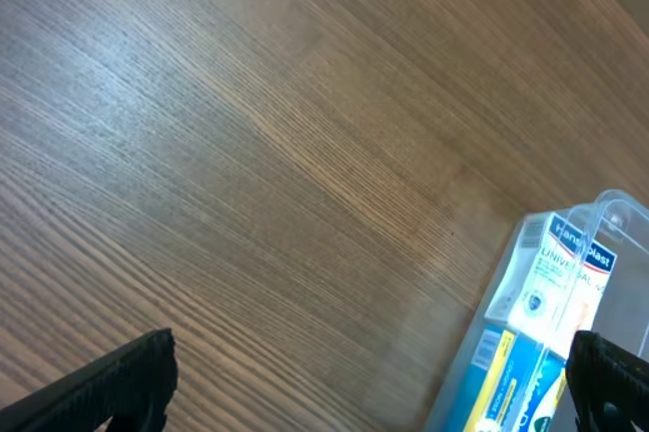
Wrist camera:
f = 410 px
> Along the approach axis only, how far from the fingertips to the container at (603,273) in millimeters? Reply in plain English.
Approx. 223 mm.
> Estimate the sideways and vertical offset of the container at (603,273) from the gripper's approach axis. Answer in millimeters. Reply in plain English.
It's 201 mm right and 136 mm down in the gripper's frame.
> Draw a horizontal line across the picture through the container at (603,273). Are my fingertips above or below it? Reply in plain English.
The fingertips appear below the container at (603,273) in the picture.
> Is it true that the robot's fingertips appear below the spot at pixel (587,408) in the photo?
No.
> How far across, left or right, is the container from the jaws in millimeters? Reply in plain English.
Roughly 201 mm right for the container.
